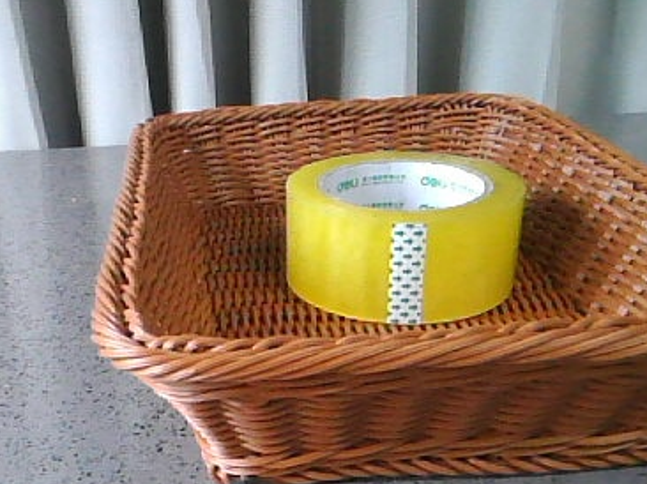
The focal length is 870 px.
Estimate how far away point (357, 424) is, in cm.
28.1
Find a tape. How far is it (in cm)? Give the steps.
Pixel: (400, 235)
Opposite edges: (287, 238), (518, 238)
Size in the image = 518 - 287 = 231 px
Real size ≈ 10.5 cm
Depth = focal length * real size / size in the image = 870 * 10.5 / 231 = 39.5 cm
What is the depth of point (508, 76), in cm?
74.7
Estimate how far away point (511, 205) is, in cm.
38.4
